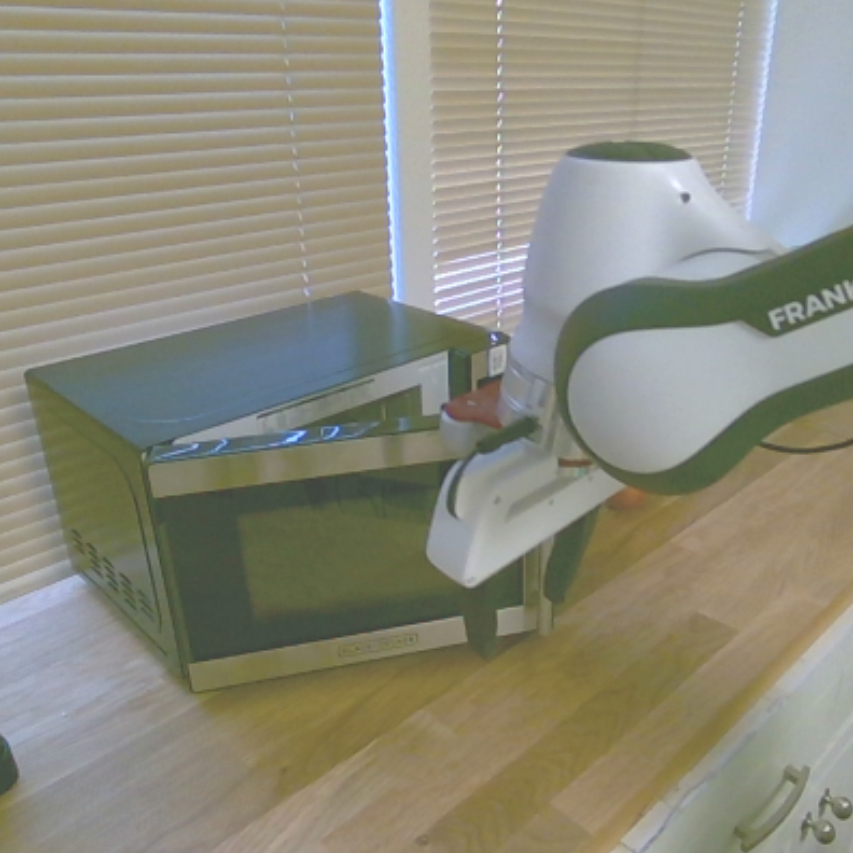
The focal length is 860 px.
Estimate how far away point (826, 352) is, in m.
0.33
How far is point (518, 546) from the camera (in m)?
0.55
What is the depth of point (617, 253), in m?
0.45
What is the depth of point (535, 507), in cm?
53.9
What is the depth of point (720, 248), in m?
0.44
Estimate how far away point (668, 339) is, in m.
0.36
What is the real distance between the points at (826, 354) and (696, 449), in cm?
6.5
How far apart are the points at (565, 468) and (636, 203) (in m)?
0.17
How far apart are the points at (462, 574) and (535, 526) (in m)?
0.07
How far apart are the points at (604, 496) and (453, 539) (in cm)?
14.8
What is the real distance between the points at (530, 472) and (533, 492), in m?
0.02
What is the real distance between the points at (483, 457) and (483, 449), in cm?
0.5
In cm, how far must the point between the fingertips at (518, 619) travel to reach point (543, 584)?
4.2
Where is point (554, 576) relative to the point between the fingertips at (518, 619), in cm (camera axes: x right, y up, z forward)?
2.9, 2.9, 1.8
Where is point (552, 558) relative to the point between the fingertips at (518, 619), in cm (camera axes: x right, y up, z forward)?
2.7, 4.3, 1.4
